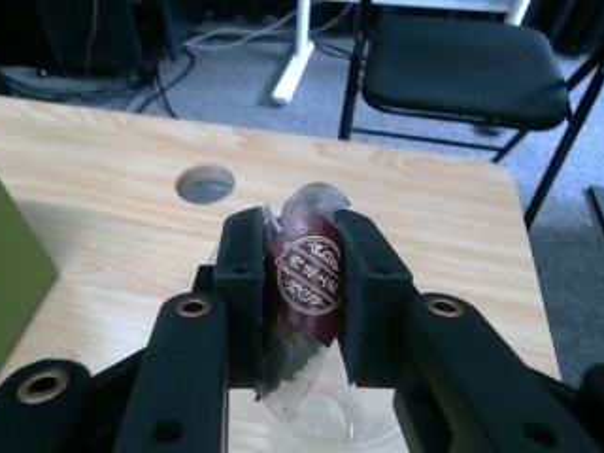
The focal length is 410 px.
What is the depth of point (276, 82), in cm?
163.4
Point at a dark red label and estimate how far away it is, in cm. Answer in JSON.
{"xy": [302, 257], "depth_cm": 8.7}
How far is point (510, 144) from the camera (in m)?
1.05
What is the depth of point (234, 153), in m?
0.38
